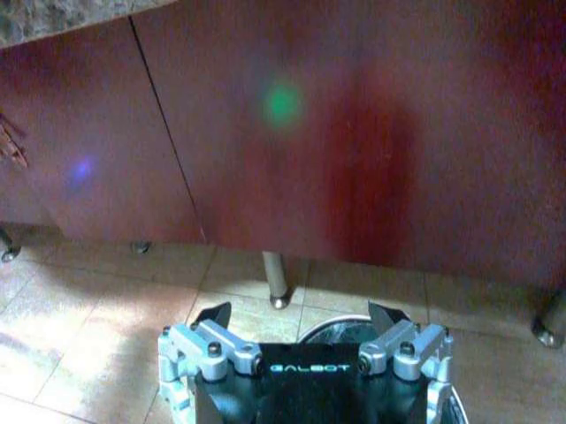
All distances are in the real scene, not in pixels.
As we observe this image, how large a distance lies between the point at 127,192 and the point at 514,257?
75.0 cm

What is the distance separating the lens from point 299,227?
0.557 metres

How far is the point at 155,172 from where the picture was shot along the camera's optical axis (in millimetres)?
569

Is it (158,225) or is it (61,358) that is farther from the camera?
(61,358)

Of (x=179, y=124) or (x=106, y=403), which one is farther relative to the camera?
(x=106, y=403)

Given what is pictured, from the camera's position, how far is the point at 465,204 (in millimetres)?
450

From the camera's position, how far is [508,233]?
18.28 inches

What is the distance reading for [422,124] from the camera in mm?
394

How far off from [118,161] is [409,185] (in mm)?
546

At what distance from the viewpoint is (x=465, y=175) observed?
0.422 meters

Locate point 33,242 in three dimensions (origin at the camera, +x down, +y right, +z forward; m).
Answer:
(0.072, -0.981, 1.109)

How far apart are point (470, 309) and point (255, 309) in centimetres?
55.6

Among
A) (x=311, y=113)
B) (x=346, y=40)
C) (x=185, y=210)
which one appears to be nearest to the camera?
(x=346, y=40)

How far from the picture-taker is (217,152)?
50.8 centimetres

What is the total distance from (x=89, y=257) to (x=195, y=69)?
2.802ft

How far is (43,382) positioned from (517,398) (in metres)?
1.148

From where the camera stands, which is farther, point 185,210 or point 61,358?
point 61,358

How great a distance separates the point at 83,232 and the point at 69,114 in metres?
0.290

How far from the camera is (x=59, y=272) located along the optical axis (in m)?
0.992

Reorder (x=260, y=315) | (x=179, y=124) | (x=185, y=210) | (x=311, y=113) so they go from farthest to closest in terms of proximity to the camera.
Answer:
(x=260, y=315) > (x=185, y=210) > (x=179, y=124) > (x=311, y=113)

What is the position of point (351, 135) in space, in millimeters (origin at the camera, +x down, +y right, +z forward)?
(-91, 98, 426)

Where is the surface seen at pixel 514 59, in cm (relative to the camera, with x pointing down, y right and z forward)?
(-13.6, 26.2, 32.7)

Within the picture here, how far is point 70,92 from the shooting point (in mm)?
504
